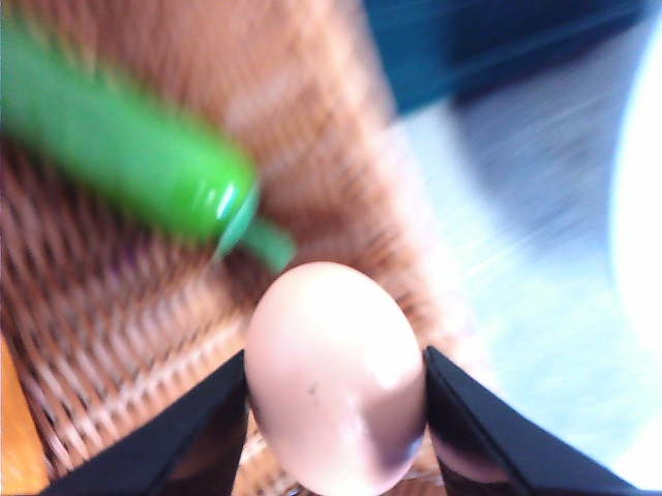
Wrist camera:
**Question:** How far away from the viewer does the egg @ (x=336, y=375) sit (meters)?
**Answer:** 0.102 m

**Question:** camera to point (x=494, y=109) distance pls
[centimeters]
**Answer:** 23.1 cm

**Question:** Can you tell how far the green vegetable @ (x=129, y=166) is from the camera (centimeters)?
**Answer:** 12.8 cm

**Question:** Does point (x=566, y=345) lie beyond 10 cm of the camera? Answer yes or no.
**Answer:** yes

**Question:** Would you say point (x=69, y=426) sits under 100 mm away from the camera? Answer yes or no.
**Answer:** no

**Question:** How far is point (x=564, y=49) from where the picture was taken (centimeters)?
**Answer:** 24.8 cm

